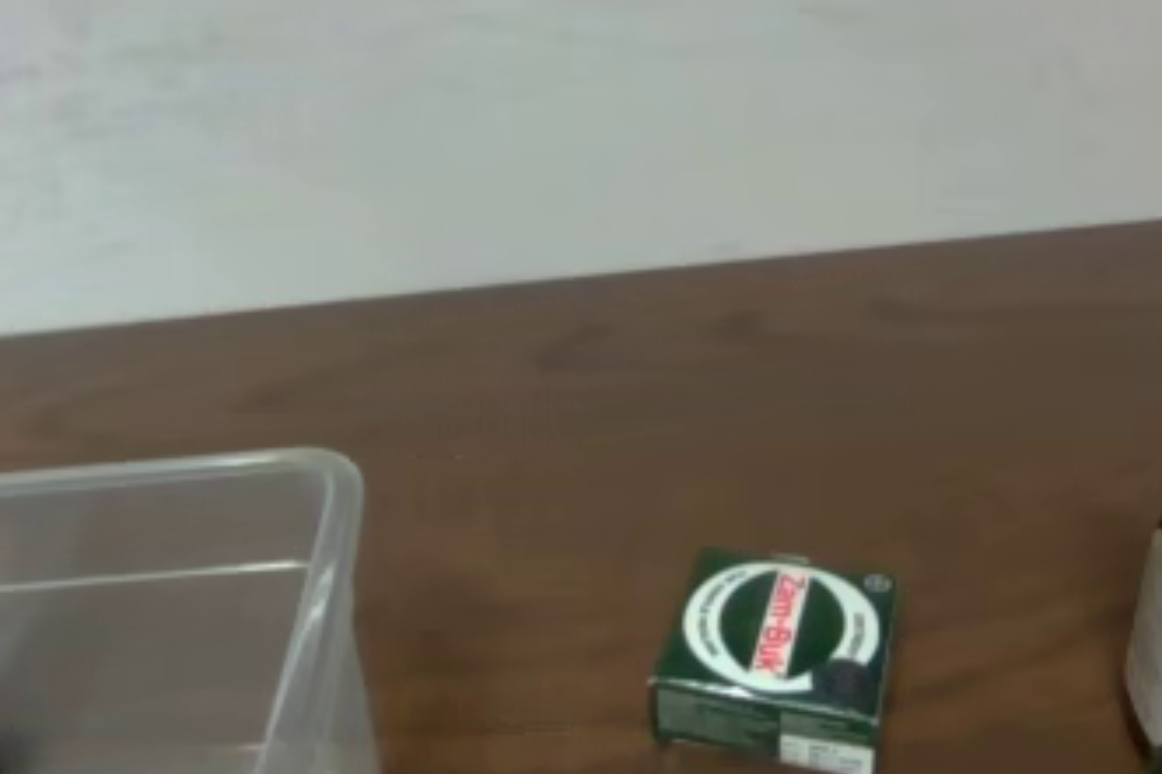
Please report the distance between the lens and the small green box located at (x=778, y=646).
12.6 in from the camera.
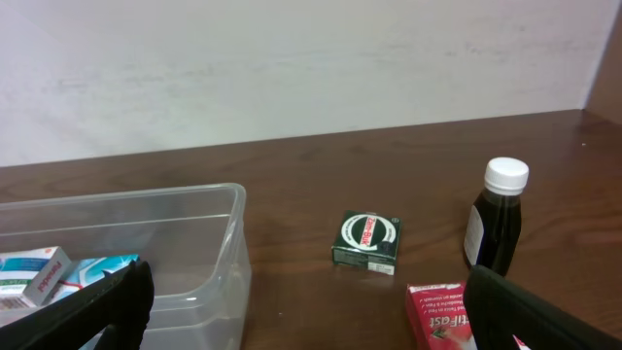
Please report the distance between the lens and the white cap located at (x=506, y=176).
9.7 in from the camera.
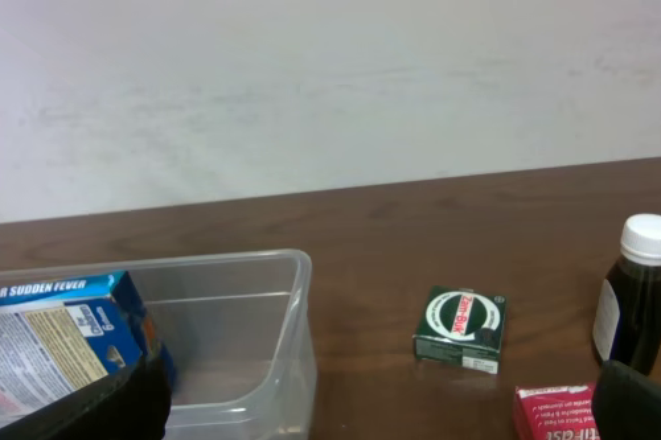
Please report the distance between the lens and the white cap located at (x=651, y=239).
9.7 in from the camera.
